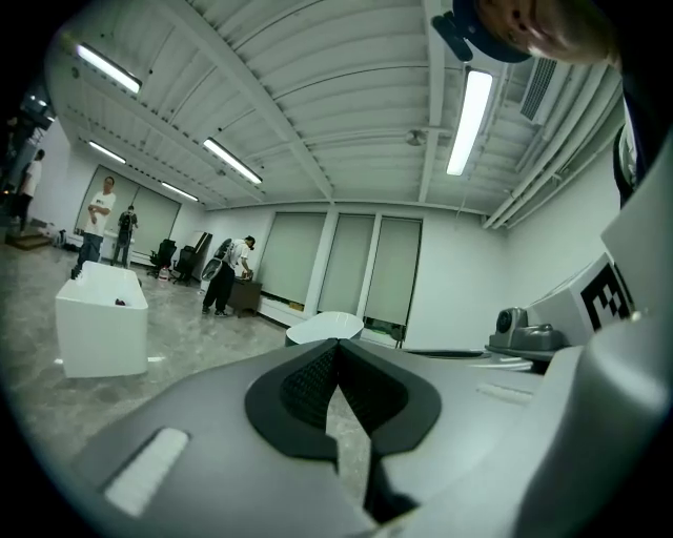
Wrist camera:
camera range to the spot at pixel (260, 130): 167.3 cm
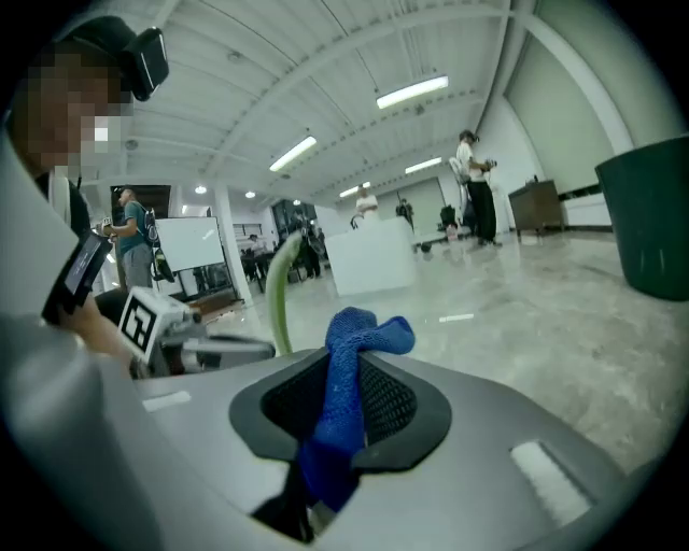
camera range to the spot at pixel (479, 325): 48.6 cm
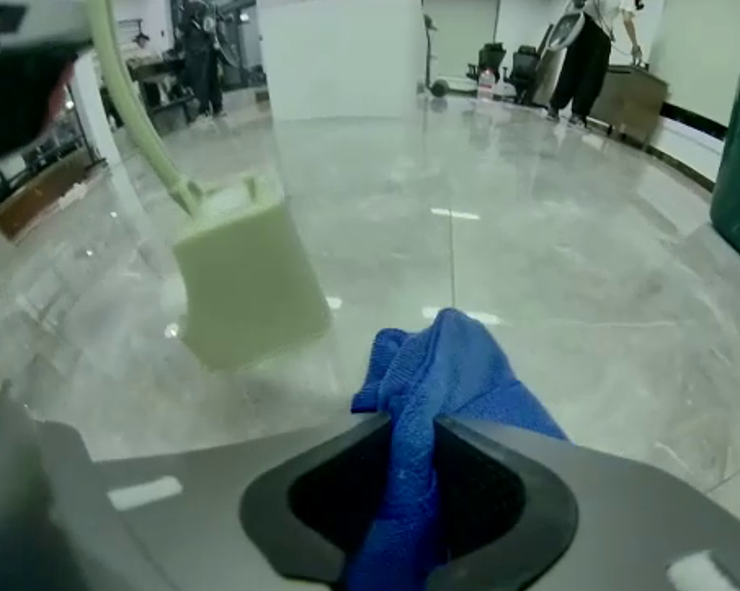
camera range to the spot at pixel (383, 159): 52.2 cm
